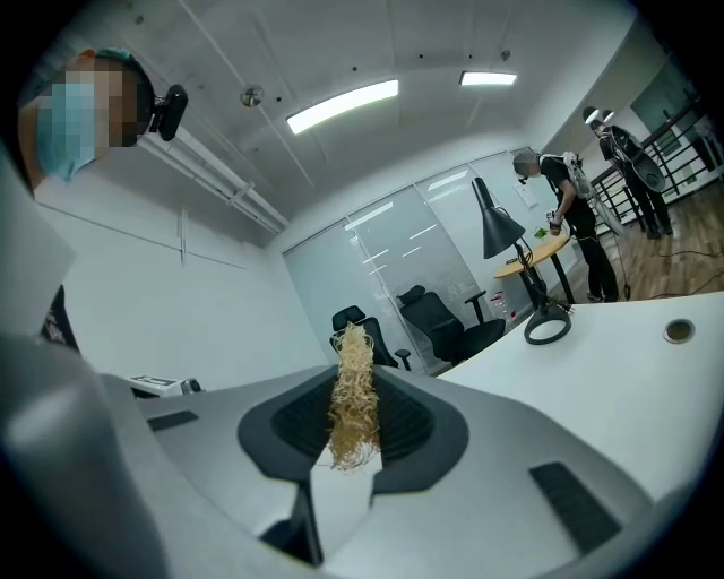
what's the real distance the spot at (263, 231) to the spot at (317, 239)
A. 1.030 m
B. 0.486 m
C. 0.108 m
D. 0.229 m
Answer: A
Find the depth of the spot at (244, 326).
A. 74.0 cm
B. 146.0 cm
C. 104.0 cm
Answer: B
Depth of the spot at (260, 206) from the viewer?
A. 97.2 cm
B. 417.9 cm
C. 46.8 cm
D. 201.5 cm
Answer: D
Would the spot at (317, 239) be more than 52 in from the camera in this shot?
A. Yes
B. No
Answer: A
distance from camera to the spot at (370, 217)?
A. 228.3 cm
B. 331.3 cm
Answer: A
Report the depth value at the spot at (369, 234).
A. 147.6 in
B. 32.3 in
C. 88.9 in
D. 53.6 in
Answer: C
